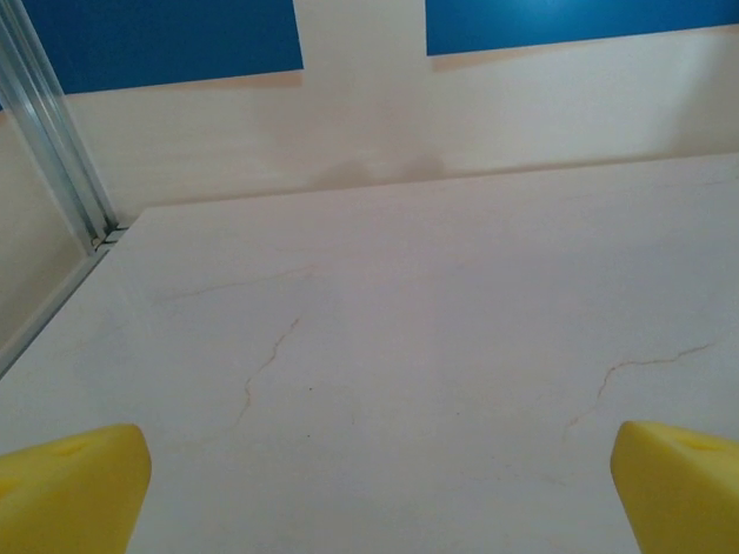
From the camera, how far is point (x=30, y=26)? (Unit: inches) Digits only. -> 17.2
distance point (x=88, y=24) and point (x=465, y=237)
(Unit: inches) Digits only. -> 16.2
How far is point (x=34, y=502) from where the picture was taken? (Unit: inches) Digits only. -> 2.6
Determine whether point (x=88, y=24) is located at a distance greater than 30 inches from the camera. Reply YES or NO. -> NO
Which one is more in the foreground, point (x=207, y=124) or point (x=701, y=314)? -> point (x=701, y=314)
